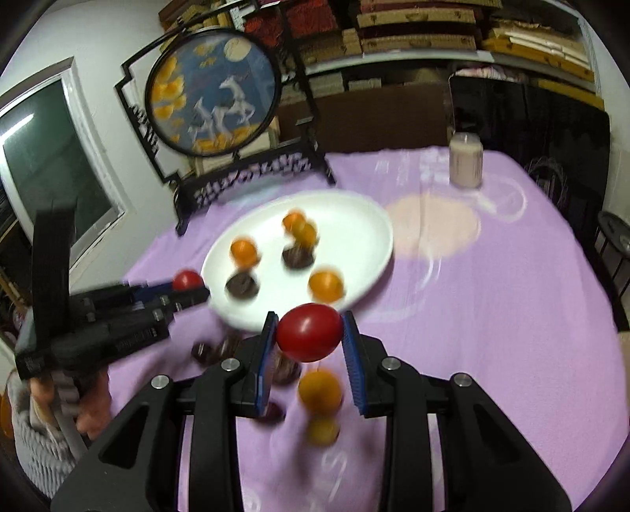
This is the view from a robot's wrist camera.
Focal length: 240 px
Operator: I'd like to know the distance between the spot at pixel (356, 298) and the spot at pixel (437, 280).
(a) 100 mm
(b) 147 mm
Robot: a
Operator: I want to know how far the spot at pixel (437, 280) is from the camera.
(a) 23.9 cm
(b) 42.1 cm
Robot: a
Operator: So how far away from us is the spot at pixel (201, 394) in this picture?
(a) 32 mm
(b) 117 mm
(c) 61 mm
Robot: c
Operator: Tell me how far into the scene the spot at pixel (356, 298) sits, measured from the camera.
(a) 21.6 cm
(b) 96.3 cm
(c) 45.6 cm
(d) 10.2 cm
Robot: a
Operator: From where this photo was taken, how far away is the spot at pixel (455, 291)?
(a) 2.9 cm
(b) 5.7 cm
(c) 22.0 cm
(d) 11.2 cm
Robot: c
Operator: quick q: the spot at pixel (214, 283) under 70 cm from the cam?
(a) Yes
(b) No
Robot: a
